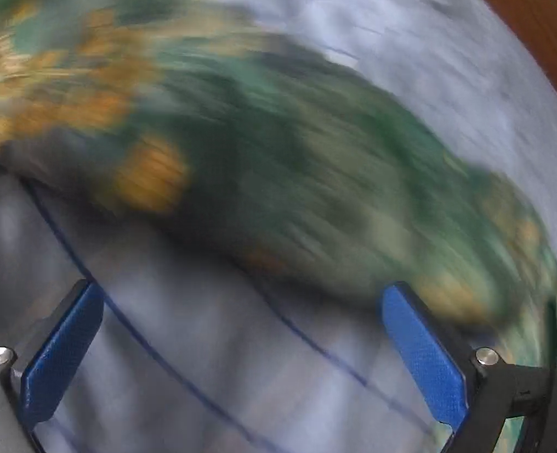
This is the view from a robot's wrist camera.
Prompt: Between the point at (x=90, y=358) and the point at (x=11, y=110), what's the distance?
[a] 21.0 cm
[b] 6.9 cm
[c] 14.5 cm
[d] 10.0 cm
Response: [d] 10.0 cm

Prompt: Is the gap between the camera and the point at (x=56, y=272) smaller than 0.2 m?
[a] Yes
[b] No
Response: [a] Yes

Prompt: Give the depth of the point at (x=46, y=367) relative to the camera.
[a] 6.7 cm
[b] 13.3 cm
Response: [a] 6.7 cm

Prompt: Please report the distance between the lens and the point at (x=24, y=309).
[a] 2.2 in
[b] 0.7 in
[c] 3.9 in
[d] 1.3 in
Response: [c] 3.9 in

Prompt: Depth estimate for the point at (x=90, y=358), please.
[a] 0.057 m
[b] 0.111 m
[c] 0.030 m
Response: [b] 0.111 m

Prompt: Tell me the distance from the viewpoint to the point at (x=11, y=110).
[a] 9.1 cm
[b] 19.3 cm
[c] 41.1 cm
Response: [a] 9.1 cm

